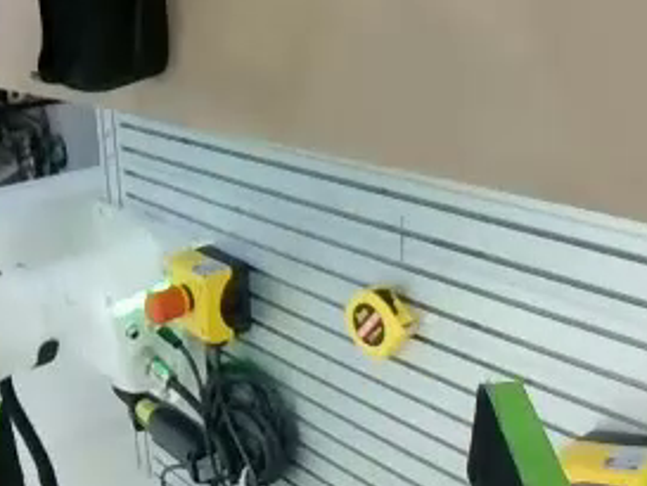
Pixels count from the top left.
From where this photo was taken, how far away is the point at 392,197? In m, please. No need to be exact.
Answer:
Approx. 0.71 m.
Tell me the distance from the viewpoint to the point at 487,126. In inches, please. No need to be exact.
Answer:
Approx. 18 in.
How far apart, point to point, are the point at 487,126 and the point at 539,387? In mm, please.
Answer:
Approx. 277 mm.
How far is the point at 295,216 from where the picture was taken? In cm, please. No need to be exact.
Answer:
Approx. 82 cm.
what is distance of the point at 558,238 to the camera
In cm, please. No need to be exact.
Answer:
Approx. 60 cm.
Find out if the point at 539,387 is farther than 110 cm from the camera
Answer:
No.
